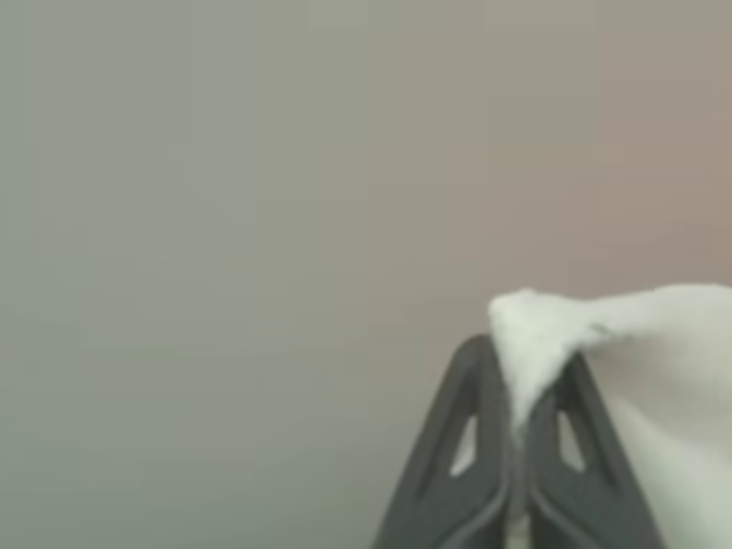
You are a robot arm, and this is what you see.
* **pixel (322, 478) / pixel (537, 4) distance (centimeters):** 27.4
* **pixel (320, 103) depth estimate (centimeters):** 38.7
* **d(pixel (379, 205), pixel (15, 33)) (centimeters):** 16.3
